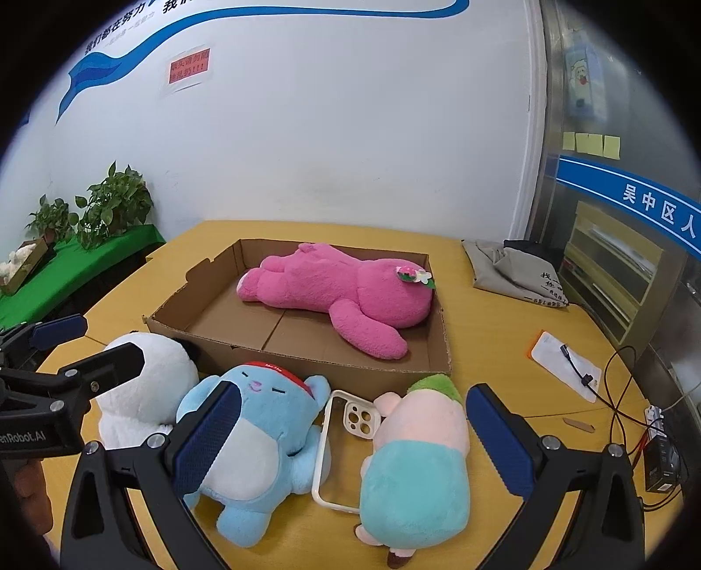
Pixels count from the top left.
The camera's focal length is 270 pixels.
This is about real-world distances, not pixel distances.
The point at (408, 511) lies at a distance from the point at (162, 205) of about 144.0 centimeters.
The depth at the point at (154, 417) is 23.1 centimeters.
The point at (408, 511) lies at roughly 14.9 centimeters from the camera.
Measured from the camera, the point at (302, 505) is 23.3 centimeters away.
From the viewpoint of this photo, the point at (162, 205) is 101.9 centimeters away.
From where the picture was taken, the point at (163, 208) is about 102.8 centimeters away.
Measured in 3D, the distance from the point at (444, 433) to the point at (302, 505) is 17.3 centimeters.
